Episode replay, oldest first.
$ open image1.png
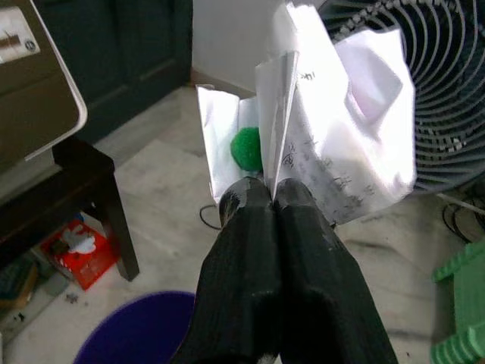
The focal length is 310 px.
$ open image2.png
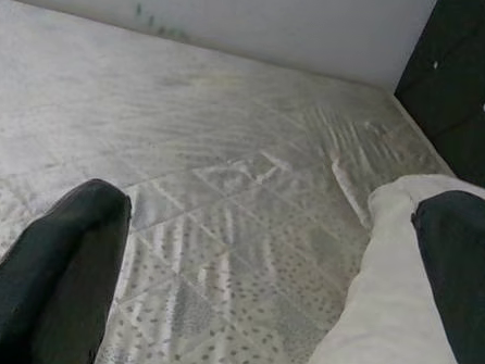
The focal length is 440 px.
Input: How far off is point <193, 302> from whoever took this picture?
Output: 579 mm, roughly.
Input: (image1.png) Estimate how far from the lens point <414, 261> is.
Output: Around 1025 mm.
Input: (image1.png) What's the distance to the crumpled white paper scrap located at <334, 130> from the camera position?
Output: I'd say 105 mm.
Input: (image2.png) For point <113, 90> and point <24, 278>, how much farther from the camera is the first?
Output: By about 926 mm.
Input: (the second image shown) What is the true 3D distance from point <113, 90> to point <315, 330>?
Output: It comes to 678 mm.
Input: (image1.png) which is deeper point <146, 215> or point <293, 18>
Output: Point <146, 215> is farther.
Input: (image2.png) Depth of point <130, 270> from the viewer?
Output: Roughly 593 mm from the viewpoint.
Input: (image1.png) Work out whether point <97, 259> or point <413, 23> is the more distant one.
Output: Farther: point <97, 259>
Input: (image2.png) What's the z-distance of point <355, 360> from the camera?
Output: Close to 442 mm.
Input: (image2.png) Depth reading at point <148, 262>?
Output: It's roughly 613 mm from the lens.
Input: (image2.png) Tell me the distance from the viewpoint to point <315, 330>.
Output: Point <315, 330> sits about 600 mm away.
